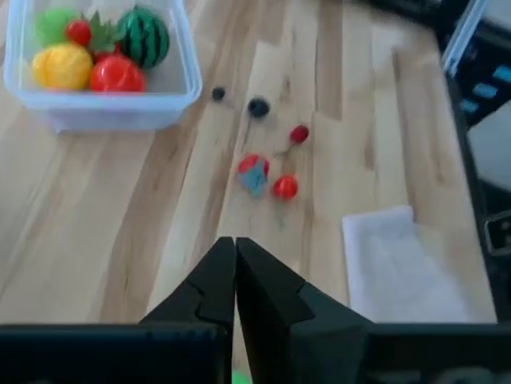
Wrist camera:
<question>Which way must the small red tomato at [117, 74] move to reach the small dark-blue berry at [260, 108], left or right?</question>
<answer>right</answer>
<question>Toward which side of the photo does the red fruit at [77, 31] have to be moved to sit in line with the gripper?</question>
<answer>right</answer>
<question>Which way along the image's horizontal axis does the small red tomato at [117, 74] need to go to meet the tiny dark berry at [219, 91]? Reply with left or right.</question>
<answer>right</answer>
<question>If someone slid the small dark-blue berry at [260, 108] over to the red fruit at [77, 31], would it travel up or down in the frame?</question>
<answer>up</answer>
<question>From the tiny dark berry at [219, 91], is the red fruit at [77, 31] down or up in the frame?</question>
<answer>up</answer>
